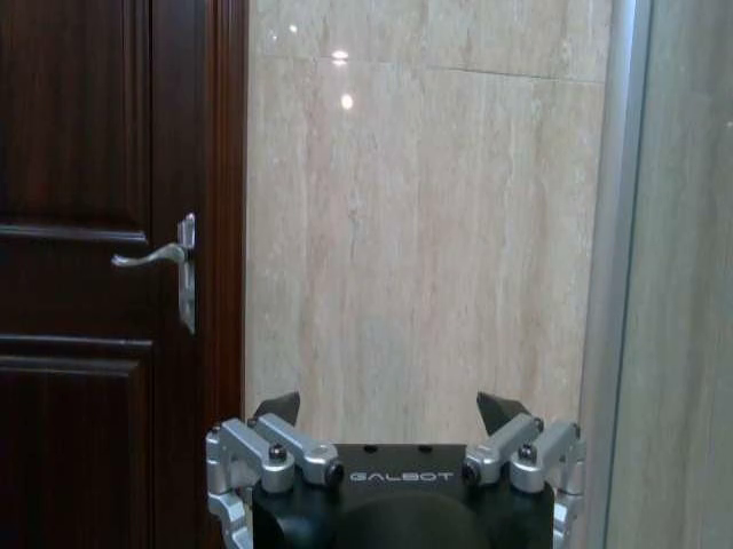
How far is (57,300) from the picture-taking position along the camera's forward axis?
620 millimetres

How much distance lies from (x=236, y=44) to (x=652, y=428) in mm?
746

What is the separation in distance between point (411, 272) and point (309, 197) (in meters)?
0.17

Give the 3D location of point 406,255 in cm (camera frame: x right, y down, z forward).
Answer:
(4.9, -2.5, 54.0)

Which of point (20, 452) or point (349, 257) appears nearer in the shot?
point (349, 257)

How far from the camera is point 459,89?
0.53 meters

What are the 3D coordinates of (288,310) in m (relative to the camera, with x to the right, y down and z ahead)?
(-0.122, 0.035, 0.537)

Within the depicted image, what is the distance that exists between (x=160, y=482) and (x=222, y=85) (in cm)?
52.3

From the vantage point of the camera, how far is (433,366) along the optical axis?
1.818 feet

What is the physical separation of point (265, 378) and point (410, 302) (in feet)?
0.75

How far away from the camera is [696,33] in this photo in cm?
50.8

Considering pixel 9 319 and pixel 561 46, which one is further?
pixel 9 319

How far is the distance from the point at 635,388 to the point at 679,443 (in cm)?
12.0

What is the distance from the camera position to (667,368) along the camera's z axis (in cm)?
57.2

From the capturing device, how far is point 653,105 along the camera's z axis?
504mm

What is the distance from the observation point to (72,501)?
649 mm

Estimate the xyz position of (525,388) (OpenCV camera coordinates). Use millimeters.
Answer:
(233, 126, 564)

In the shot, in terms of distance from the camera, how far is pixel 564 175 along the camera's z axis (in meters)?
0.54

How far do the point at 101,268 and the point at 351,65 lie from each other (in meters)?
0.49

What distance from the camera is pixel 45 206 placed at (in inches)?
23.93
